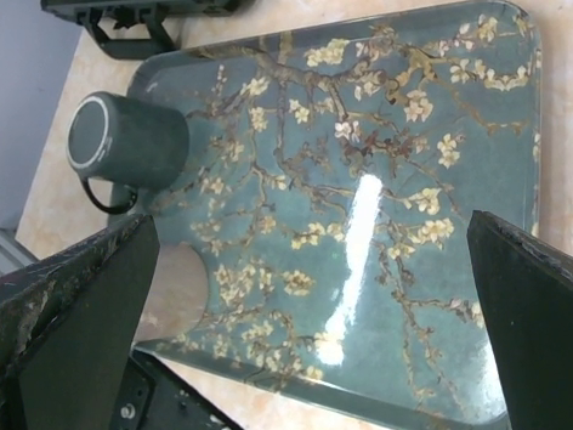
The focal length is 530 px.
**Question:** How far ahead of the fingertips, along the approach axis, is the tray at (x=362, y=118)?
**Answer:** Estimated 0.219 metres.

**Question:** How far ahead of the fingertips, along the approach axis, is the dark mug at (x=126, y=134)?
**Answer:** Estimated 0.245 metres.

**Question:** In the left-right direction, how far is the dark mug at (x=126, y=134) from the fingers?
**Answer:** Best guess: 0.180 metres left.

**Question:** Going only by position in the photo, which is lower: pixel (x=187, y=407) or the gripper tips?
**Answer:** In the photo, pixel (x=187, y=407) appears lower than the gripper tips.

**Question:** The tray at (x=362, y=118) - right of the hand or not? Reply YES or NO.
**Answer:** YES.

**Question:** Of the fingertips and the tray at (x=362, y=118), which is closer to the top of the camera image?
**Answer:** The tray at (x=362, y=118) is nearer the top of the camera image than the fingertips.

